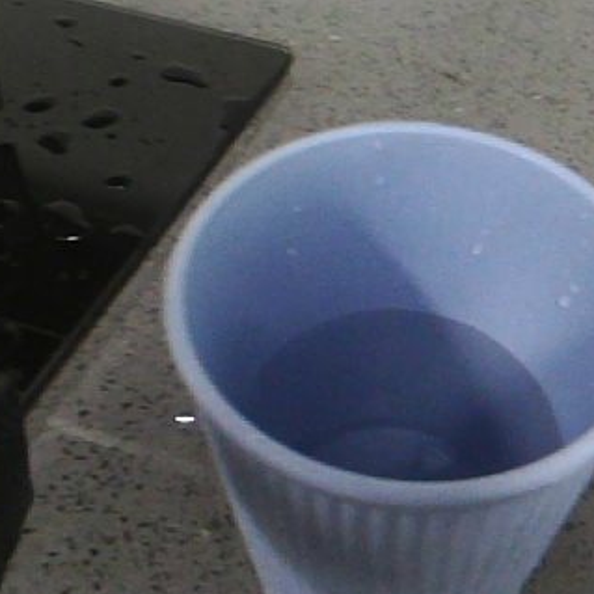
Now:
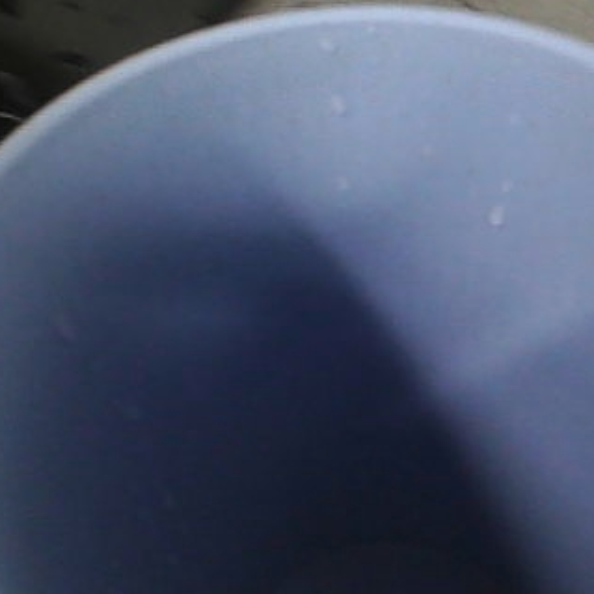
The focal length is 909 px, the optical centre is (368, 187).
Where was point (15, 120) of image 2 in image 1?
[81, 239]
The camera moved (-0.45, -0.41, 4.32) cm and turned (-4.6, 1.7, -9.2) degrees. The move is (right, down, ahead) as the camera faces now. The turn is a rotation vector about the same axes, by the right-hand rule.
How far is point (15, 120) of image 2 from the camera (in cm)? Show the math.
Match in image 1: (81, 239)
Lens distortion: small
With the camera's turn undone = (81, 239) rotated by (4.6, -1.7, 9.2) degrees = (52, 117)
Disparity in x = 52 - 15 = 37 px
Pixels from centre = 52 - 368 = -316 px
Depth = (focal length · move right - pixels from centre · move ahead) / disparity = (909 · (-0.45) - (-316) · 4.32) / 37 = (-409.05 - (-1365.12)) / 37 = 956.07 / 37 = 25.8 cm
